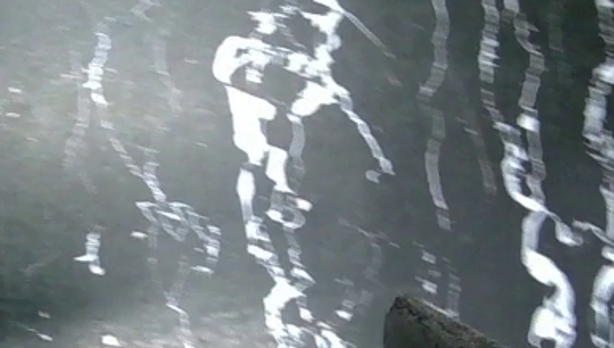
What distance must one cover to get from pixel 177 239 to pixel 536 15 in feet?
0.672

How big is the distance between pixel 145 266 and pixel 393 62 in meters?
0.142

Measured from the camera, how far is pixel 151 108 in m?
0.269

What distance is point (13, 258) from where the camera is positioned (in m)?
0.242

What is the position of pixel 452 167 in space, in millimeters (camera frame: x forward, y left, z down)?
(329, -65, -2)

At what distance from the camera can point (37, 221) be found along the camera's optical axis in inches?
9.73

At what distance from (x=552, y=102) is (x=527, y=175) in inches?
1.51

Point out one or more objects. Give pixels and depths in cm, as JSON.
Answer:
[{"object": "black marbled table", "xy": [167, 126], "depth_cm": 27.1}]

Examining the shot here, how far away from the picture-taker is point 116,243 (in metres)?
0.260

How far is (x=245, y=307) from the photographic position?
0.282 meters

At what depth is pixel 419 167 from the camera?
1.055 feet

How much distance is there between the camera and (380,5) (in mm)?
316

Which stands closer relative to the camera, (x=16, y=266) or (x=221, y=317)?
(x=16, y=266)

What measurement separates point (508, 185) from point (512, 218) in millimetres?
16

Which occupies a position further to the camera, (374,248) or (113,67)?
(374,248)

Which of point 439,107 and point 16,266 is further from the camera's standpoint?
point 439,107

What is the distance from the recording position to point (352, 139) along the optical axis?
307 mm

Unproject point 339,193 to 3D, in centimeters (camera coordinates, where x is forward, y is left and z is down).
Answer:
(30.4, -1.3, 0.9)
